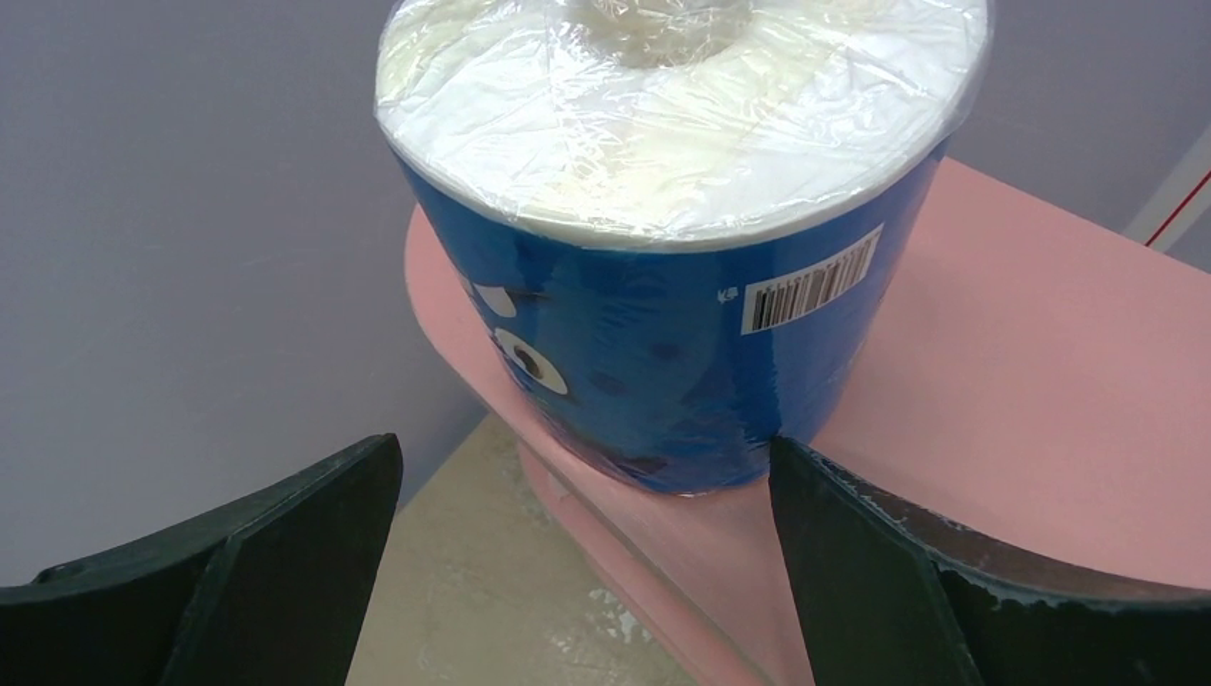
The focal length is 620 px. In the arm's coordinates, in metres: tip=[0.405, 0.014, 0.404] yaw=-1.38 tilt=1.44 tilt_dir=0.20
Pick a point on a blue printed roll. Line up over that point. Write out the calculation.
Blue printed roll: pixel (670, 200)
Where the gripper would land: (583, 447)
Gap right in the image ≈ 0.023 m
Gap up in the image ≈ 0.000 m
Image right, in the arm's axes = (cos(yaw), sin(yaw)) = (cos(-1.38), sin(-1.38)) = (0.190, -0.982)
Image up, in the arm's axes = (-sin(yaw), cos(yaw)) = (0.982, 0.190)
Move = gap right · image right + gap up · image up = 0.023 · (0.190, -0.982) + 0.000 · (0.982, 0.190) = (0.004, -0.023) m
Target = tip + move = (0.405, 0.014) + (0.004, -0.023) = (0.409, -0.009) m
Distance to move = √(0.004² + (-0.023)²) = 0.023 m
Lined up before moving (within 0.02 m)? 0.023 ≥ 0.02, so no
